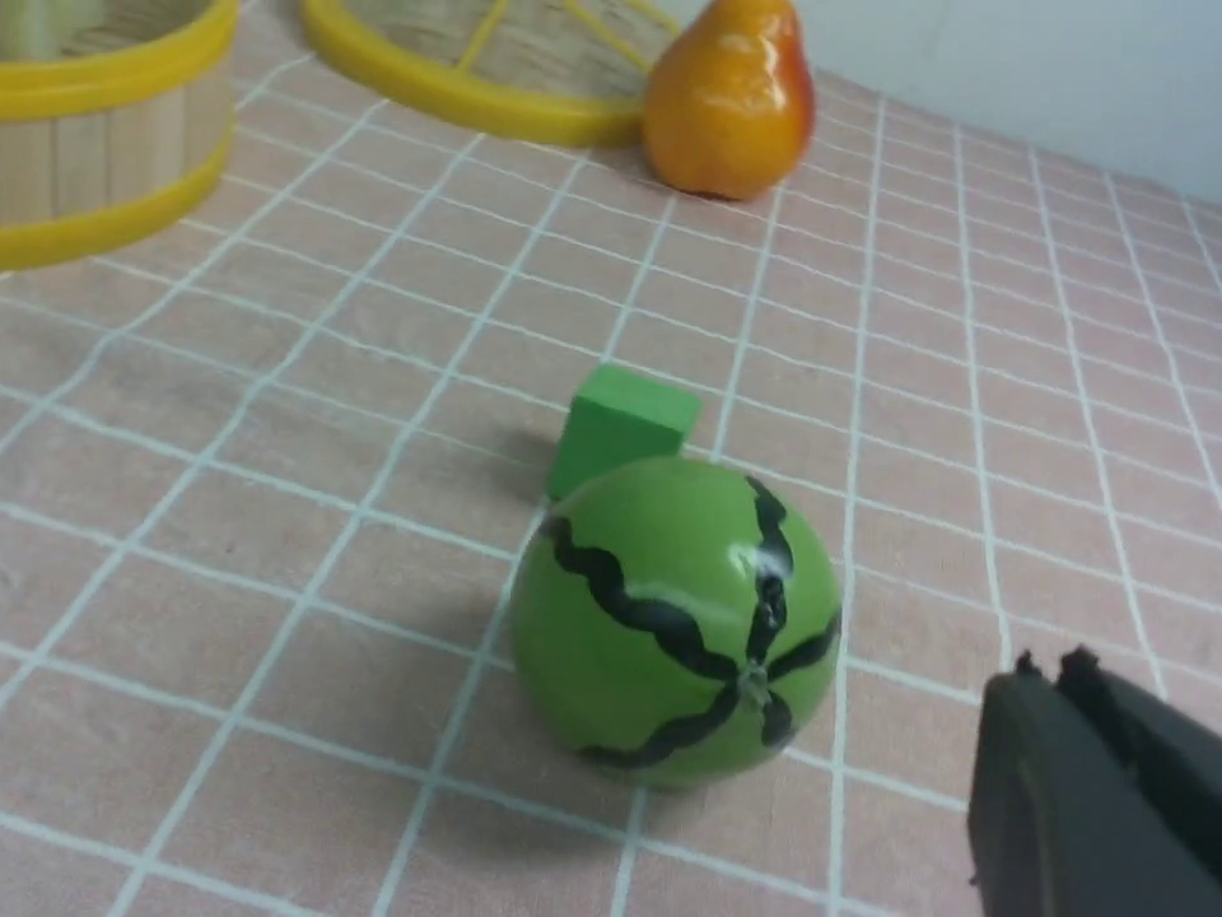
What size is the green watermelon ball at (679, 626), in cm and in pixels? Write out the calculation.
Actual size ≈ 7.2 cm
Opposite edges: (550, 514), (798, 730)
Size in pixels = sqrt((798 - 550)^2 + (730 - 514)^2) = 329 px
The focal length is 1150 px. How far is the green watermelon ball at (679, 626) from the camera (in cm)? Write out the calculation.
Distance from the camera = focal length * actual size / size in pixels = 1150 * 7.2 / 329 = 25.2 cm
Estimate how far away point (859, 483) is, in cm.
40.6
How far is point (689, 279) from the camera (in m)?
0.496
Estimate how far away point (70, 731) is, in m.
0.263
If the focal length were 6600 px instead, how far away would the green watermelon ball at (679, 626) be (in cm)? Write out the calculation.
Distance from the camera = focal length * actual size / size in pixels = 6600 * 7.2 / 329 = 144.4 cm
